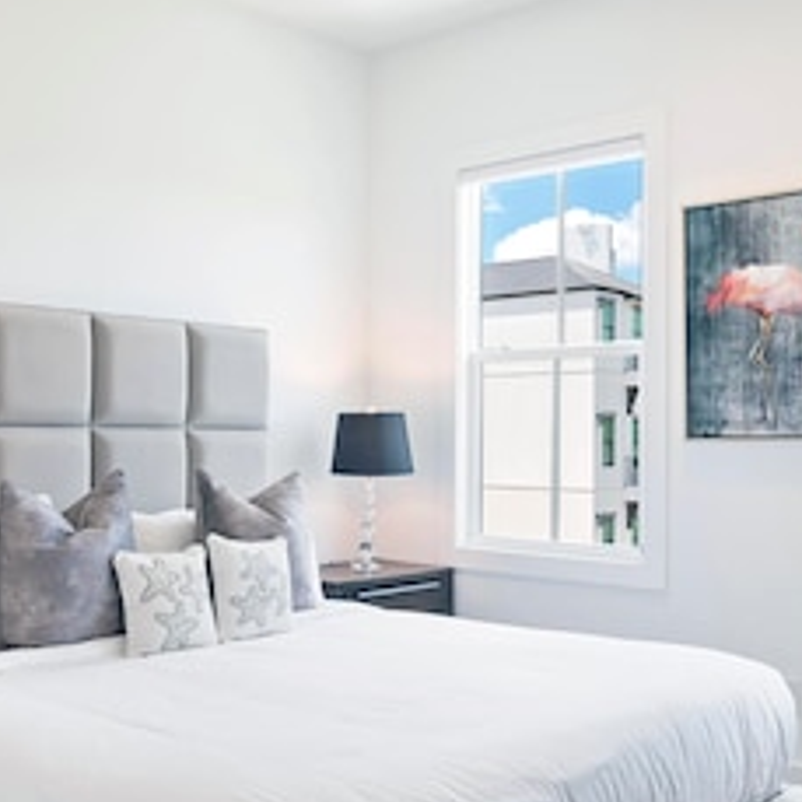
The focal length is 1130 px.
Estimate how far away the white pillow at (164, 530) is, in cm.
353.7
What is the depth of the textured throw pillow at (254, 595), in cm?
328.3
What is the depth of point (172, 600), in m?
3.076
